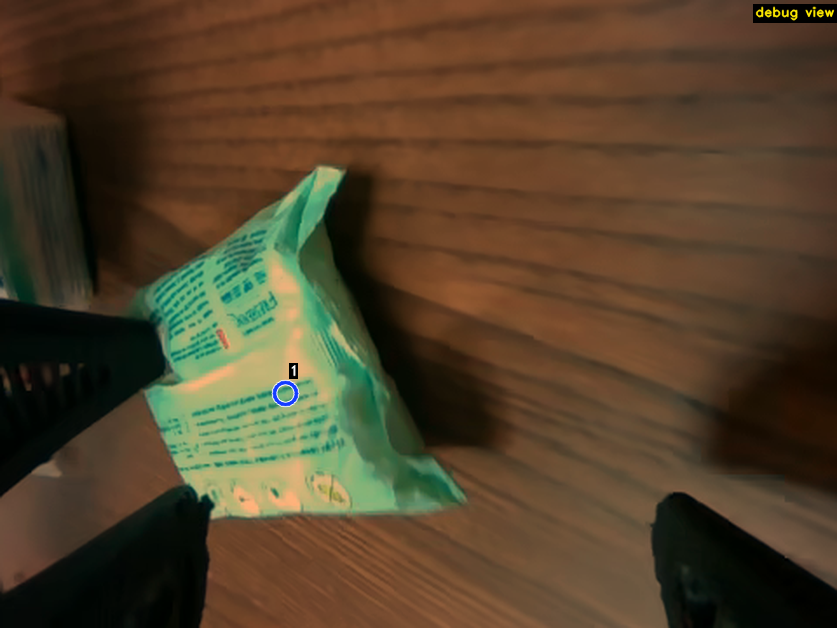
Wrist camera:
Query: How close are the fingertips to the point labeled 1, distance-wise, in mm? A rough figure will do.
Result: About 53 mm
